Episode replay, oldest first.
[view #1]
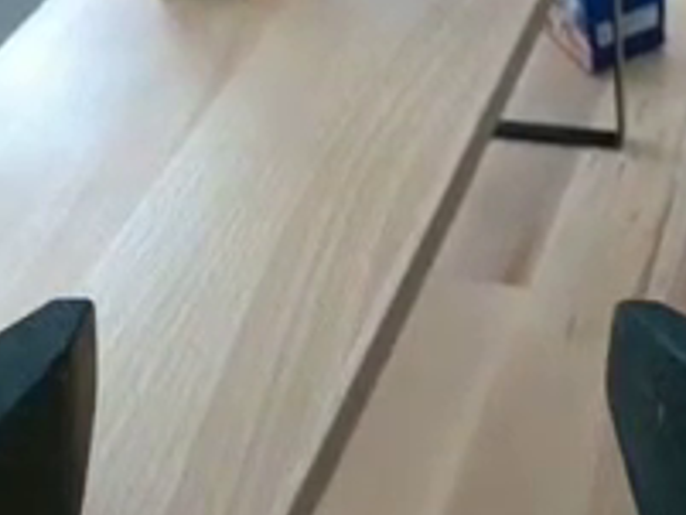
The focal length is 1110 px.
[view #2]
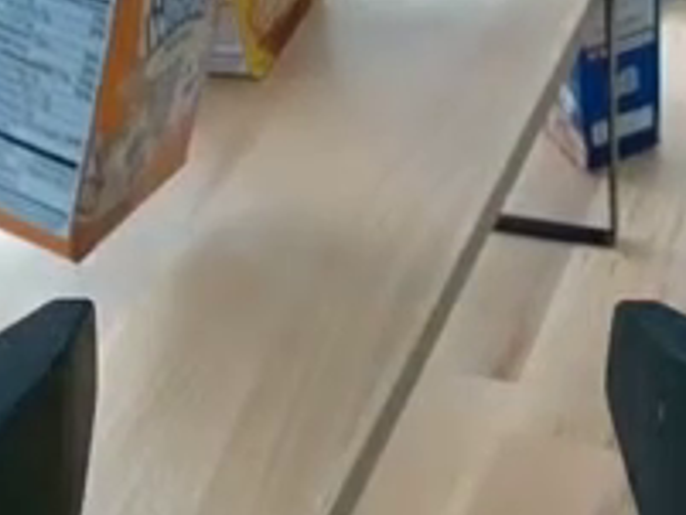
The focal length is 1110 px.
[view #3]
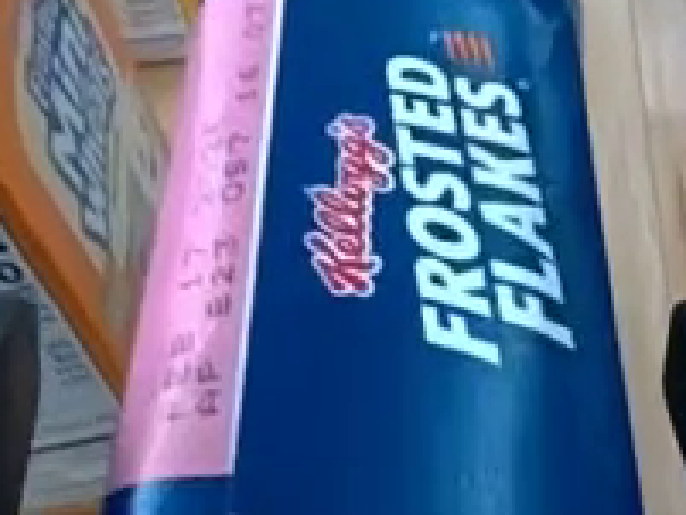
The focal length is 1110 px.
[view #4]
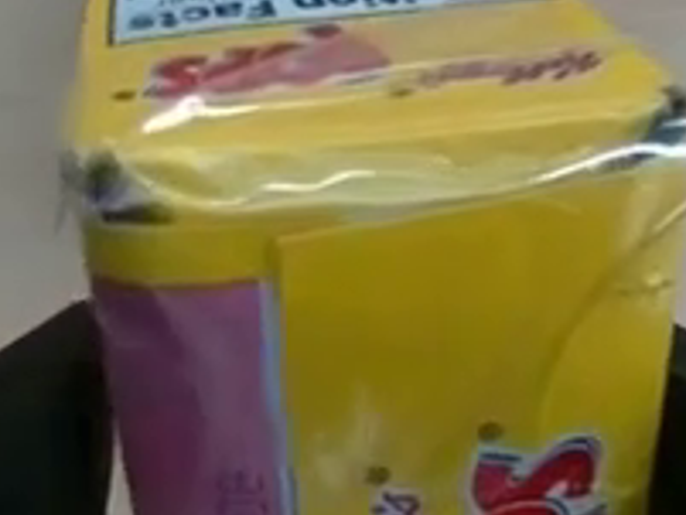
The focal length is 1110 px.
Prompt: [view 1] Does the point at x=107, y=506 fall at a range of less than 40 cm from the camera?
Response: yes

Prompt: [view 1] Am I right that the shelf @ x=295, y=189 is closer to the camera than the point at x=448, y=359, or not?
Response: yes

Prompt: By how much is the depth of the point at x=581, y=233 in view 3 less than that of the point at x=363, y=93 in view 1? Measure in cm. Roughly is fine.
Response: 25 cm

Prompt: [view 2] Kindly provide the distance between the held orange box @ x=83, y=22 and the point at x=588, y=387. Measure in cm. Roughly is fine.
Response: around 29 cm

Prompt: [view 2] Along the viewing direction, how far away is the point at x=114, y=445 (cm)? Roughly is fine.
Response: around 29 cm

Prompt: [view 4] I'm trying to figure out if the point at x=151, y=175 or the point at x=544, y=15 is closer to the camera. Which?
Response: the point at x=151, y=175

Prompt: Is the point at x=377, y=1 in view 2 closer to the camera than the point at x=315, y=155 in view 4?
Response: no

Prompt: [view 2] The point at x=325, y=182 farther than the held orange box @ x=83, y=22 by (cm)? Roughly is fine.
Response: around 10 cm

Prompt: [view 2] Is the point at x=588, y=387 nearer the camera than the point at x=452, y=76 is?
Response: no

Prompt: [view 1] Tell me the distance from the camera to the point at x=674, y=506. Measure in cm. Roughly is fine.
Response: around 10 cm

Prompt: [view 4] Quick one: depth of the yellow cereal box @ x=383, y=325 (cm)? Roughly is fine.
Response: around 8 cm

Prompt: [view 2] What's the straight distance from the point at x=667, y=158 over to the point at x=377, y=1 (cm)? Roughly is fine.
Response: around 21 cm

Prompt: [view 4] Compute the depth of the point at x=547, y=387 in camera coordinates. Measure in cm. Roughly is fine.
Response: around 9 cm

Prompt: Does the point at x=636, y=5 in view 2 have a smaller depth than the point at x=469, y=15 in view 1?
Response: no

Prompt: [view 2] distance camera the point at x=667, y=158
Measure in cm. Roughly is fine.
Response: around 58 cm

